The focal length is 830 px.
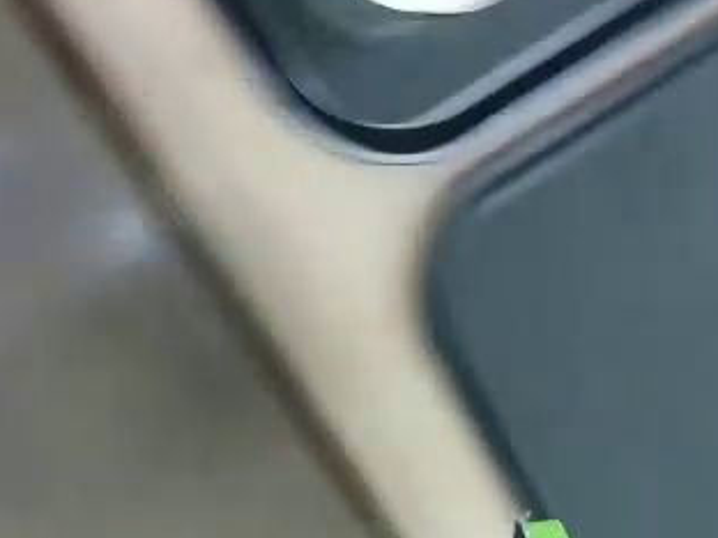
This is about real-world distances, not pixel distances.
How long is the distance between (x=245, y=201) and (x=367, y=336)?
0.248ft

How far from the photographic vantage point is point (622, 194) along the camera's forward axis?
1.150 feet

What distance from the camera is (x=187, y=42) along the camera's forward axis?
315mm

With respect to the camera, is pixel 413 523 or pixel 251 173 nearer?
pixel 251 173

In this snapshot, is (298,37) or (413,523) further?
(413,523)

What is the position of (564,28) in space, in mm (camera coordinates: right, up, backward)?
(88, 99, -333)

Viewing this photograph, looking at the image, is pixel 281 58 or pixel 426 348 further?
pixel 426 348

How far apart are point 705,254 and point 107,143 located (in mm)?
264

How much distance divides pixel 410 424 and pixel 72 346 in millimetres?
148

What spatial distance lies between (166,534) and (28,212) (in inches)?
6.04

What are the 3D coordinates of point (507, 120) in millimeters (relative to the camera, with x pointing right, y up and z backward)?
(62, 61, -338)

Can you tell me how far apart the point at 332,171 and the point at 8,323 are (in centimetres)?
14.7

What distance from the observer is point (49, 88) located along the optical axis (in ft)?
1.006

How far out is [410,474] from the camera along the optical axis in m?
0.363

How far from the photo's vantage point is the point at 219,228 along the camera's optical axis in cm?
33.1

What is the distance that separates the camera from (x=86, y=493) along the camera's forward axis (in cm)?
34.1

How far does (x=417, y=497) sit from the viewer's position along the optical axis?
366 millimetres

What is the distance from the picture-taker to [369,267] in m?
0.342

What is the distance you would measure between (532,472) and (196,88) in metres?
0.223

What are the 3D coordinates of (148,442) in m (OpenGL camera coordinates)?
(-0.088, -0.074, -0.340)

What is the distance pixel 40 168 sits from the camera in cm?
31.2
